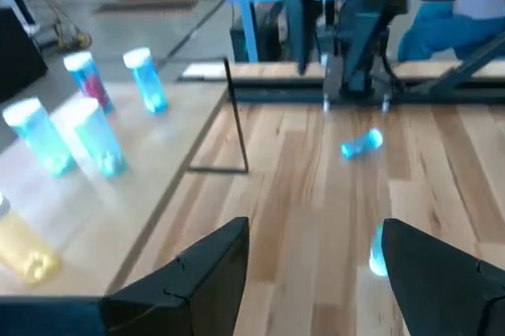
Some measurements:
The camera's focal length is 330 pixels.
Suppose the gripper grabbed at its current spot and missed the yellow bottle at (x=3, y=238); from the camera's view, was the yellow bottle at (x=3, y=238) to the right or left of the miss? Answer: left
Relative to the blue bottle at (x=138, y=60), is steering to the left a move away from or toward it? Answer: toward
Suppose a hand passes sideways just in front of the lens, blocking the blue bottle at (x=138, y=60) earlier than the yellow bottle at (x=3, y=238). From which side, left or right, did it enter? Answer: right
